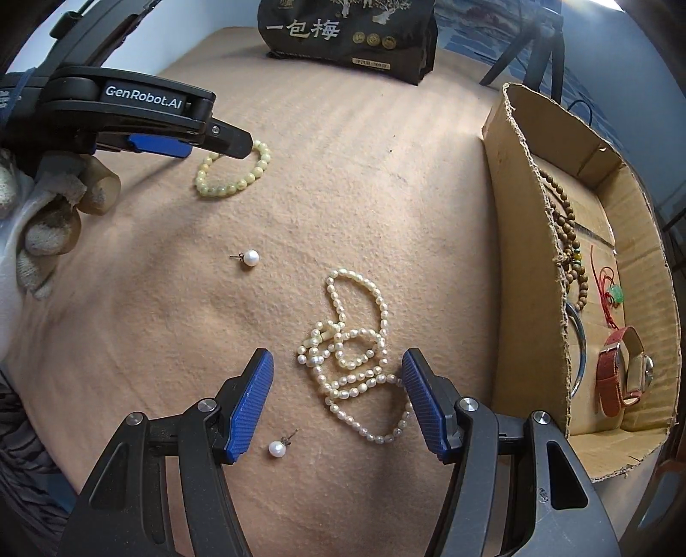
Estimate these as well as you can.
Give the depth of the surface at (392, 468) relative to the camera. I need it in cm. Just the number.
10.3
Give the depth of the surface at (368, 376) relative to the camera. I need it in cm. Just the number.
11.8
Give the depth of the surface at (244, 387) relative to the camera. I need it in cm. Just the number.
8.5
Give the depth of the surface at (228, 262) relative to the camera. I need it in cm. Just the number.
14.2
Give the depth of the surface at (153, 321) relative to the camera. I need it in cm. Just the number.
13.0
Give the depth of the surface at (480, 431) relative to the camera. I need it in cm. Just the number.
6.0
